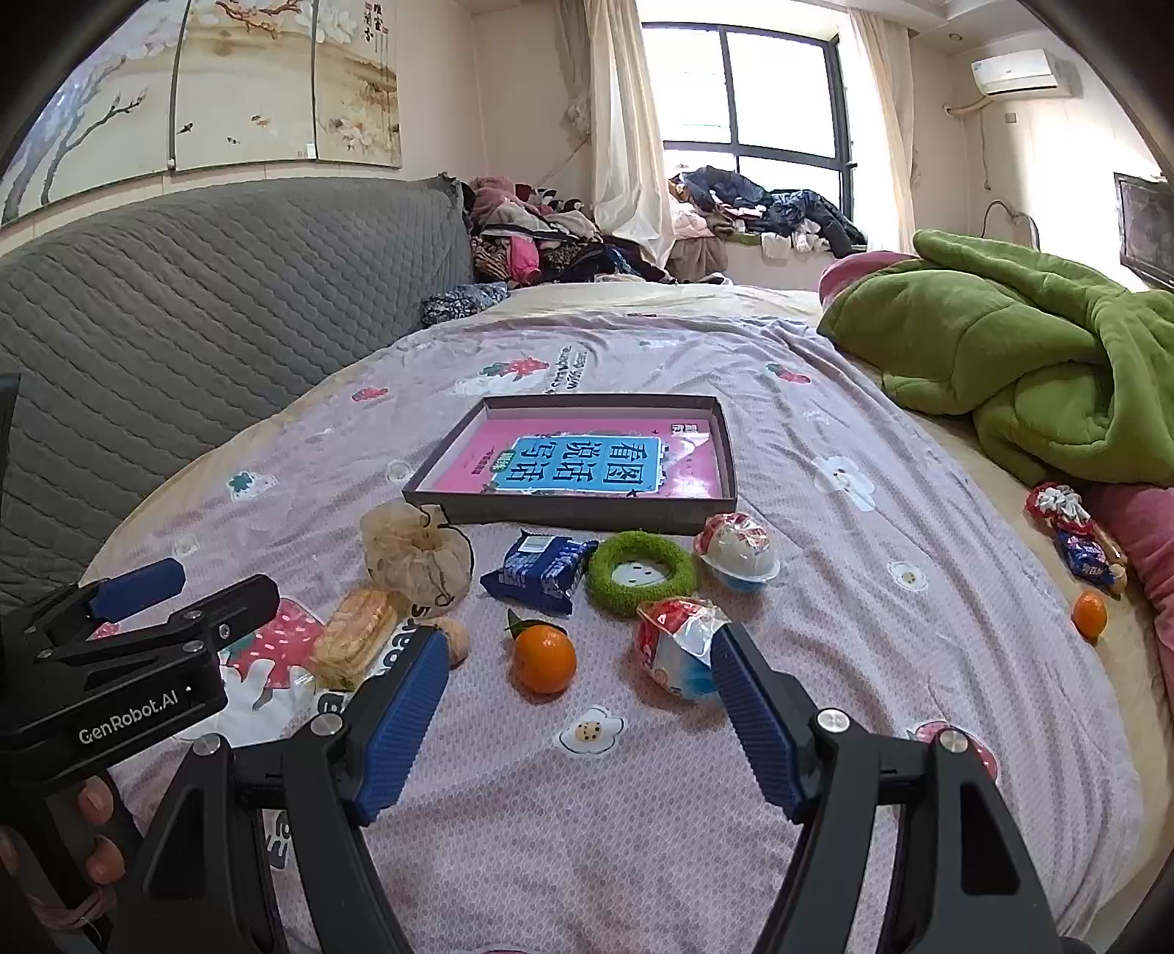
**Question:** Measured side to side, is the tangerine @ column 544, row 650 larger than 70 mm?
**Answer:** No.

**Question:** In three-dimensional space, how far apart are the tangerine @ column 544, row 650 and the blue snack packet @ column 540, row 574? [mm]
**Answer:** Approx. 66 mm.

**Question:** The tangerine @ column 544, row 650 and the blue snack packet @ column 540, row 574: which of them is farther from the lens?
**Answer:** The blue snack packet.

